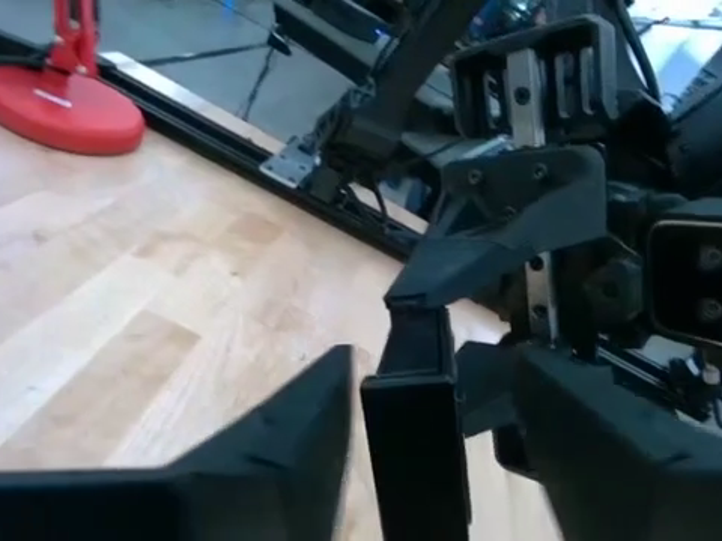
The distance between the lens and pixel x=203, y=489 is 4.0 centimetres.
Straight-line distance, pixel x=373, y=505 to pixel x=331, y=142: 43.3 centimetres.
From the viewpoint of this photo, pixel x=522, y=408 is 9.8 centimetres away.
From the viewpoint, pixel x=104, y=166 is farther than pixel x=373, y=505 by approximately 17.4 centimetres.
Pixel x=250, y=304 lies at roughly 44.2 centimetres from the camera.
